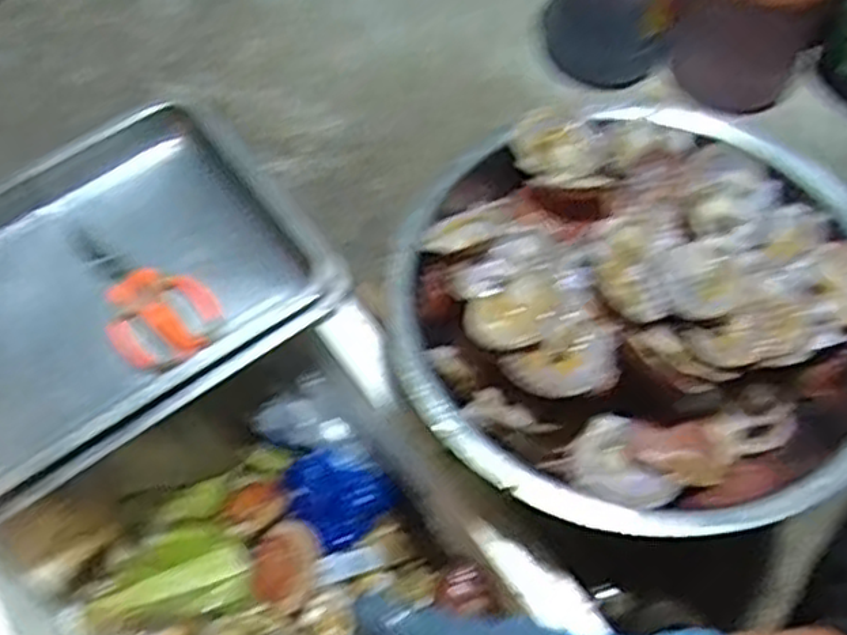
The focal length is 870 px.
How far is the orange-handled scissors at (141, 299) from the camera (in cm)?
77.5
